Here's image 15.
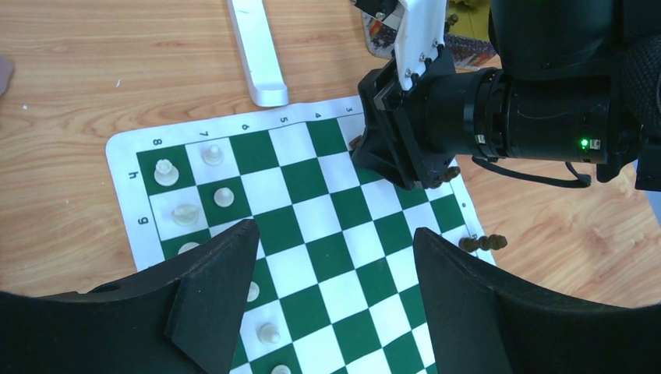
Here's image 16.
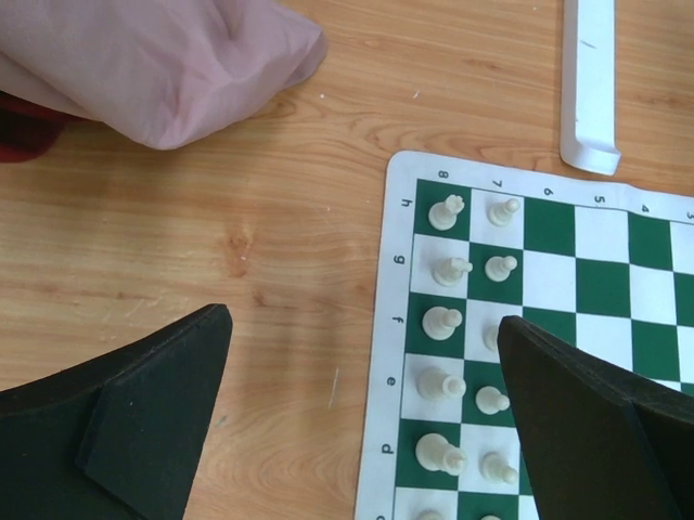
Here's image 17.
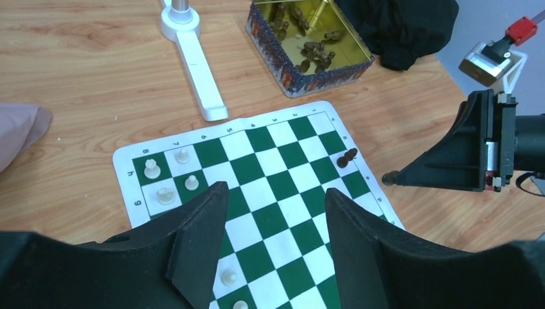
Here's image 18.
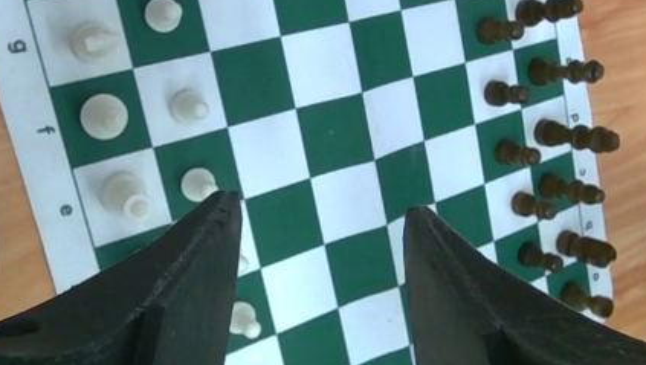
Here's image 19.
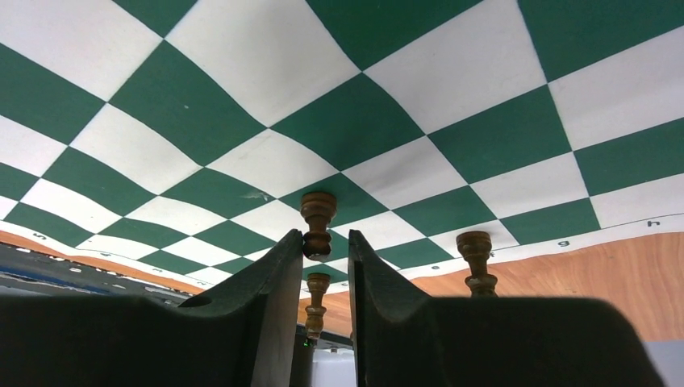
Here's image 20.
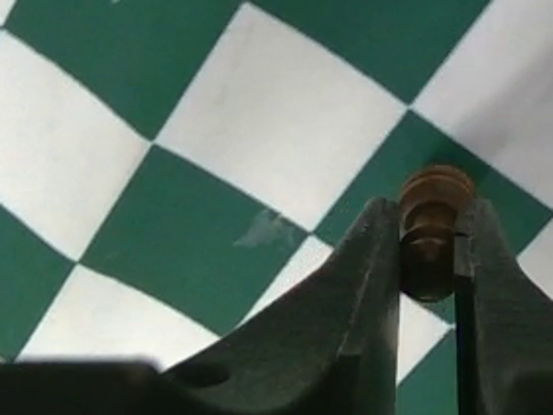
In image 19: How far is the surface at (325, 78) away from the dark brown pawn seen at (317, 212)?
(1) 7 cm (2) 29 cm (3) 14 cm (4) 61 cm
(1) 7 cm
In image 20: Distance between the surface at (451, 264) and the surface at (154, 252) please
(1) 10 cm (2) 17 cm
(1) 10 cm
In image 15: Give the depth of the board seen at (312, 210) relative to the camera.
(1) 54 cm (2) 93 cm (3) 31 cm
(3) 31 cm
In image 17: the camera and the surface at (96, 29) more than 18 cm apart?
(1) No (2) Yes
(2) Yes
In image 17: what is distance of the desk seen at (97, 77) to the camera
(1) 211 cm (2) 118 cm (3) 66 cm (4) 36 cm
(4) 36 cm
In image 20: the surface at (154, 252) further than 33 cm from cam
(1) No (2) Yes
(1) No
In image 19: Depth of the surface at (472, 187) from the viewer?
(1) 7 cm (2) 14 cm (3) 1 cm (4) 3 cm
(2) 14 cm
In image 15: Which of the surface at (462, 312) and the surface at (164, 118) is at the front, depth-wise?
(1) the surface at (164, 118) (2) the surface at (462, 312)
(2) the surface at (462, 312)
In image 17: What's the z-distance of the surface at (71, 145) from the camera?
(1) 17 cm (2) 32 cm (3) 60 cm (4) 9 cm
(2) 32 cm
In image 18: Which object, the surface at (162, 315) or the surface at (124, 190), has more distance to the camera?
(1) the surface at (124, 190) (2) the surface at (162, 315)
(1) the surface at (124, 190)
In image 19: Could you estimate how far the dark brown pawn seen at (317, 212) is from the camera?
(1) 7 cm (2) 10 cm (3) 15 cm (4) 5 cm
(3) 15 cm
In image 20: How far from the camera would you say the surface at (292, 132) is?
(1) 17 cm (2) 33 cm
(1) 17 cm
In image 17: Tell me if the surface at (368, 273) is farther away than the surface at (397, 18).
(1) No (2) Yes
(1) No
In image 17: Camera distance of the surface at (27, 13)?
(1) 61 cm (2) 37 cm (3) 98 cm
(2) 37 cm
